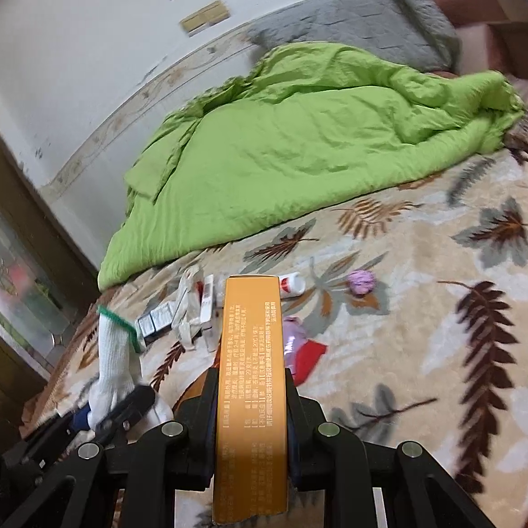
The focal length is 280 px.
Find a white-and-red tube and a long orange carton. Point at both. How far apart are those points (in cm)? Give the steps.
White-and-red tube: at (292, 284), depth ≈ 33.8 cm
Long orange carton: at (251, 380), depth ≈ 9.8 cm
Gap in the image plane ≈ 7.5 cm
Depth gap = 33.8 - 9.8 = 24.0 cm
Total distance = √(gap in the image plane² + depth gap²) = √(7.5² + 24.0²) = 25.1 cm
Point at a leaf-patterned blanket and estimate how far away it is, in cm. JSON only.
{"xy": [455, 353], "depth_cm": 17.8}
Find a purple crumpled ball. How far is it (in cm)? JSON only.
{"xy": [362, 281], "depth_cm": 28.8}
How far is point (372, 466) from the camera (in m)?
0.063
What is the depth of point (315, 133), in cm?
54.9
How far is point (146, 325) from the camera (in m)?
0.434
